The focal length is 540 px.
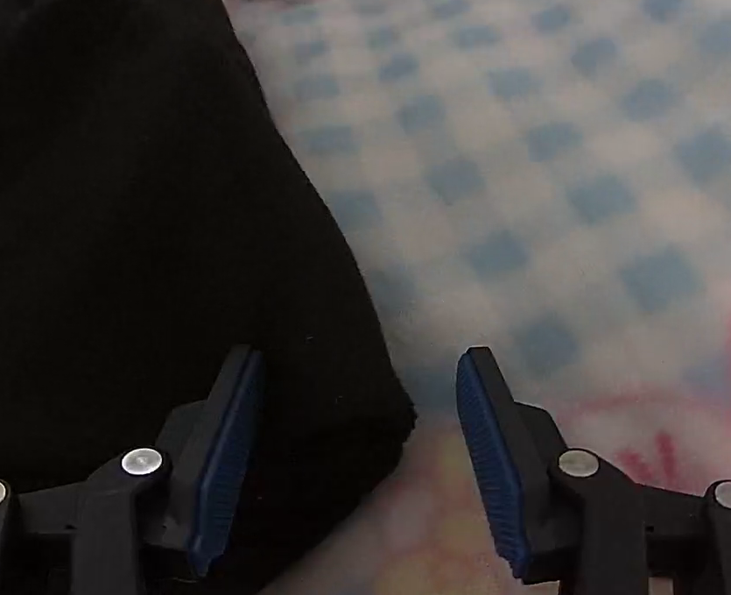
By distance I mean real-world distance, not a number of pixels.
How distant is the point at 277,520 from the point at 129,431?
4.4 cm

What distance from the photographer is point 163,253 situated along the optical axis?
5.39 inches

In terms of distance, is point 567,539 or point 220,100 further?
point 220,100

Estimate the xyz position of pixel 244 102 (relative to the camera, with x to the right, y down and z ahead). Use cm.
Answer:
(-3.6, -5.7, 15.0)

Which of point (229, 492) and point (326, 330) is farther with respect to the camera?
point (326, 330)

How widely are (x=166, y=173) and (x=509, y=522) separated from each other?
0.401 ft

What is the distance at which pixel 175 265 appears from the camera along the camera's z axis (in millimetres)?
136

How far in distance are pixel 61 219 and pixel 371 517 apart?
12.0 centimetres

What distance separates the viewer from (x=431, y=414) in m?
0.134

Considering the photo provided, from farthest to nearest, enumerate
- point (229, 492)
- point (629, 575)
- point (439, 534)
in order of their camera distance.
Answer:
point (439, 534)
point (229, 492)
point (629, 575)

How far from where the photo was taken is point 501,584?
0.369ft

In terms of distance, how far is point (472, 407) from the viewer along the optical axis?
0.344ft

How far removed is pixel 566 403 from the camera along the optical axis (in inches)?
4.72

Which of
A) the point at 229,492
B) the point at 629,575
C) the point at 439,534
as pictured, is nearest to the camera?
the point at 629,575

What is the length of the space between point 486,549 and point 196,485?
0.075 meters

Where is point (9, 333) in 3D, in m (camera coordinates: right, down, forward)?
(-0.102, 0.013, 0.130)

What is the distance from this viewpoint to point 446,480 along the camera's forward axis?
0.126 metres

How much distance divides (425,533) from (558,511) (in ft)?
0.181

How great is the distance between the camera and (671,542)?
6.8 centimetres

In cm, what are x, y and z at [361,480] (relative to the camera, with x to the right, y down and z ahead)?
(-0.1, 4.4, 12.5)

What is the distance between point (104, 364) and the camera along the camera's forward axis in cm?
13.1

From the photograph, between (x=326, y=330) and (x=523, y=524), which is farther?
(x=326, y=330)

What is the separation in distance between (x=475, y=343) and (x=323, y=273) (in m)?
0.042
